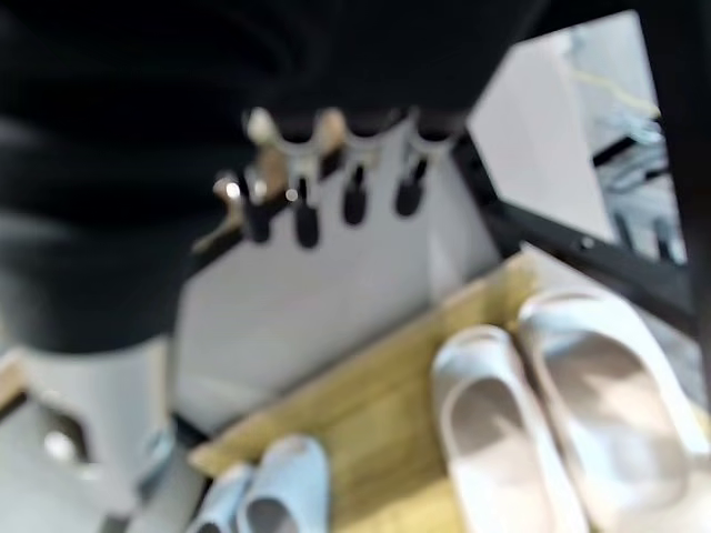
1. Which has the larger distance to the camera, point (422,74) or point (258,197)?
Point (258,197)
2. Between point (693,154) and point (229,259), which is nearer the lens?
Point (693,154)
3. Point (567,499) is how far from the camera?
27.2 centimetres
4. Tell me the distance from the camera to point (189,243).
7.5 centimetres
5. depth from camera for point (632,279)
23.7 centimetres
6. How far do you reckon point (567,499) is from point (258,197)?
31.7 centimetres
7. Quick check: how far is point (632,279) from point (229,259)?
44.0 centimetres
